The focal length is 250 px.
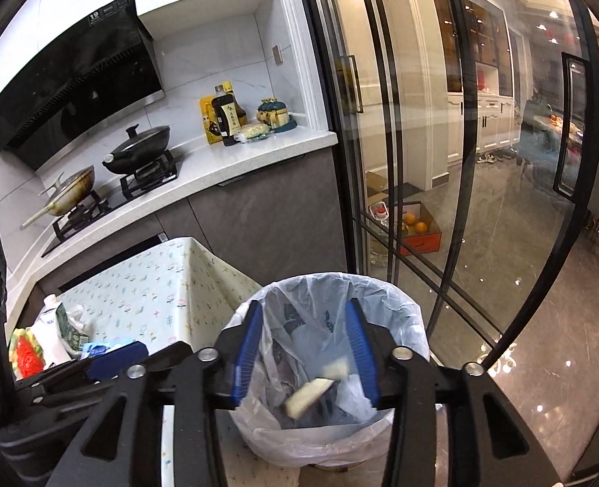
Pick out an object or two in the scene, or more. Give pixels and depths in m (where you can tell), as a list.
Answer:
- white liner (383, 297): 0.316 m
- carton (52, 329)

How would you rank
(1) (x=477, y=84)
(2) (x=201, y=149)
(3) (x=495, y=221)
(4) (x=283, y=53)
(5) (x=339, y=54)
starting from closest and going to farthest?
(1) (x=477, y=84)
(3) (x=495, y=221)
(5) (x=339, y=54)
(4) (x=283, y=53)
(2) (x=201, y=149)

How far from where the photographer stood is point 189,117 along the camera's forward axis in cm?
104.5

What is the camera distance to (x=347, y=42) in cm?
58.4

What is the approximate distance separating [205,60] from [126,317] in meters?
1.19

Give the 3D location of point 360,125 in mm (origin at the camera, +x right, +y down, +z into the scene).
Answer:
(205, -402, 760)

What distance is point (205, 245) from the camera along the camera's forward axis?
82.1 cm

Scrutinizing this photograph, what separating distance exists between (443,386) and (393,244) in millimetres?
788

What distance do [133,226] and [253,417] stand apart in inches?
28.35

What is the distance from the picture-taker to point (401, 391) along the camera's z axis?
0.06 m

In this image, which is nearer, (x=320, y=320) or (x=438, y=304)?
(x=320, y=320)

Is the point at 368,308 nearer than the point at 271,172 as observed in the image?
Yes

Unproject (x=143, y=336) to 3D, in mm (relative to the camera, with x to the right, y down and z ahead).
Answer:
(-253, 149, 323)

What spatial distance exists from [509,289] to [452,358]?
0.41 metres

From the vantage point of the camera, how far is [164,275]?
1.449 feet

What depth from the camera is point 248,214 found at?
82.5 cm

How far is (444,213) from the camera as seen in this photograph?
20.73 inches

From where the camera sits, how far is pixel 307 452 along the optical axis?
0.17 m
